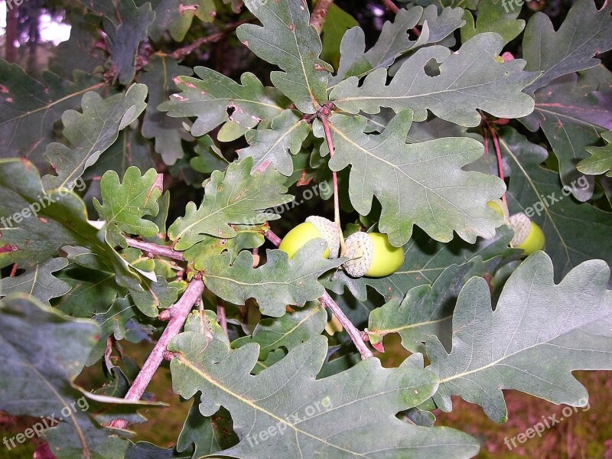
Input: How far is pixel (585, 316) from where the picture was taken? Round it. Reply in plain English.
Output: Estimated at 10 in.
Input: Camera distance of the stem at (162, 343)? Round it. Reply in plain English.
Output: 10 in.
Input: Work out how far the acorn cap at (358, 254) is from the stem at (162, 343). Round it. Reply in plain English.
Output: Best guess: 3 in.
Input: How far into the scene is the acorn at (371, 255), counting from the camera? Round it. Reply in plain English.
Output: It's 12 in away.
